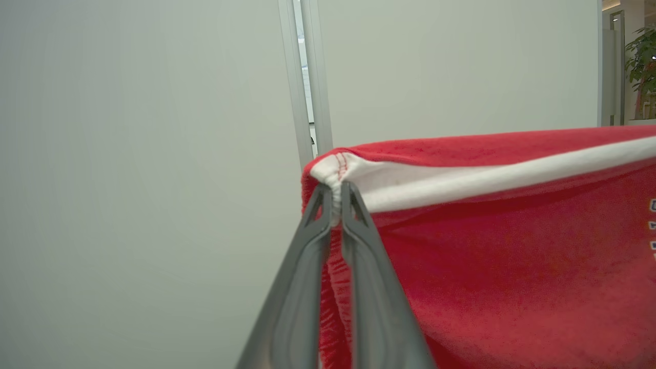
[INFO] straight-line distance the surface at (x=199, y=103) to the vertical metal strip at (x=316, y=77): 24.6 centimeters
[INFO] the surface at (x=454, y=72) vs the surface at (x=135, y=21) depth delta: 13.9 centimeters
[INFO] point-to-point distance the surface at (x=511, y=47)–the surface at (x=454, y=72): 16.4 centimeters
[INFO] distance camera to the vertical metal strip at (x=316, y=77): 53.3 centimeters
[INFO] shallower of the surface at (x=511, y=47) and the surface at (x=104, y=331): the surface at (x=104, y=331)
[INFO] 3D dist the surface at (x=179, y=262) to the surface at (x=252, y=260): 15.1 centimeters
